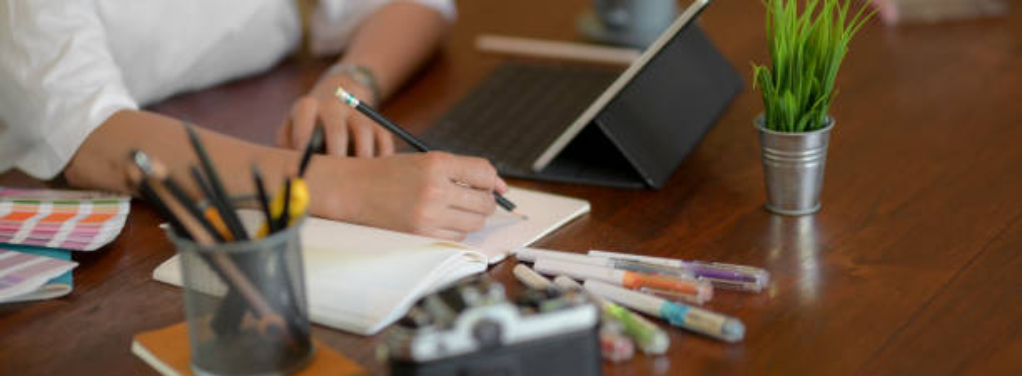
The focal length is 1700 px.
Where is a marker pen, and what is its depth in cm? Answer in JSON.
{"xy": [627, 278], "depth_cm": 122.6}
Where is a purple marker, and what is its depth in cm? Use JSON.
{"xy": [695, 269], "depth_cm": 124.3}
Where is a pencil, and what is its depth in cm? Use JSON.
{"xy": [206, 239], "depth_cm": 108.9}
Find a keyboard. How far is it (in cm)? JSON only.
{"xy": [518, 112], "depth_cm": 162.6}
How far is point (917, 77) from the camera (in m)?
1.67
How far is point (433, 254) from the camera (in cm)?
124.4
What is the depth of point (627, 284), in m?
1.23
